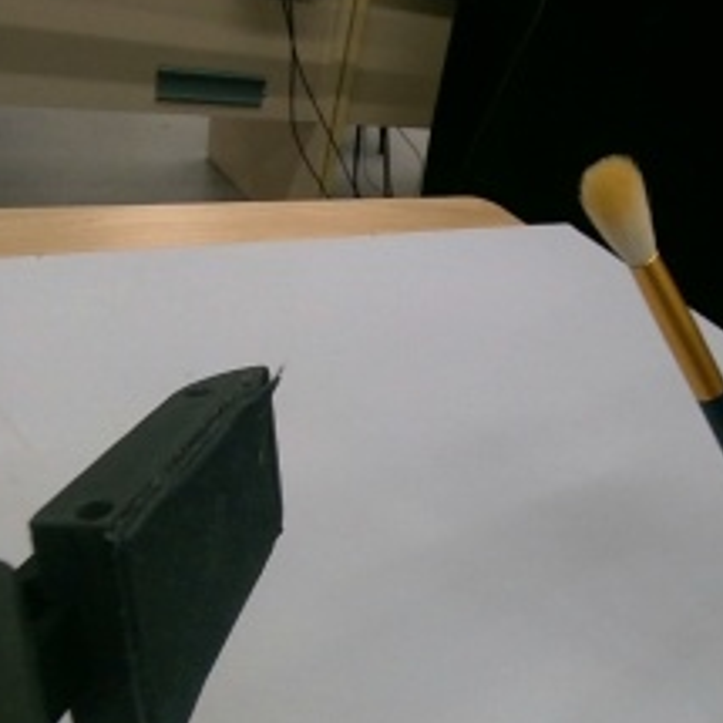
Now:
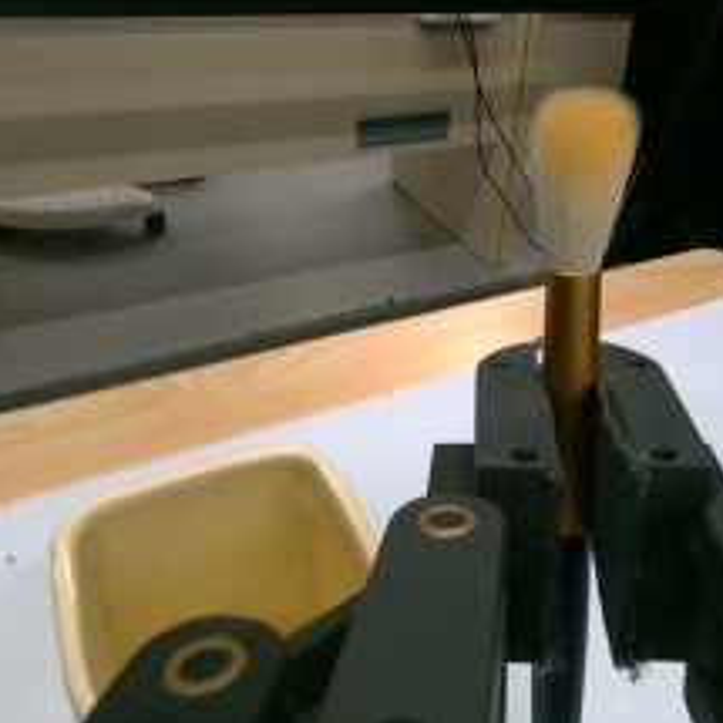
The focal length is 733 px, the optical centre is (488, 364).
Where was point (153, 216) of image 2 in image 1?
out of view
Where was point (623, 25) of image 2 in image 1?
[444, 22]
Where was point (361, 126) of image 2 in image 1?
[161, 78]
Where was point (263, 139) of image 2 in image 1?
[40, 72]
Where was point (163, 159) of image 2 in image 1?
out of view
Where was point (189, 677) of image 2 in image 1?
on the gripper
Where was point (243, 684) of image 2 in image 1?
on the gripper
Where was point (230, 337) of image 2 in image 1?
out of view
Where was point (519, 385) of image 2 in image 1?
on the gripper
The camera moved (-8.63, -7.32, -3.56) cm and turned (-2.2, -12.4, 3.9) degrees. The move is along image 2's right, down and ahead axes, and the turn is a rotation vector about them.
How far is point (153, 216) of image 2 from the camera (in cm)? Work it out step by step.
In image 1: out of view, so can't triangulate
Estimated depth ~ 172.7 cm
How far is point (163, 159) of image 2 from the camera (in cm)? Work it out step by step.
In image 1: out of view, so can't triangulate
Estimated depth ~ 128.3 cm
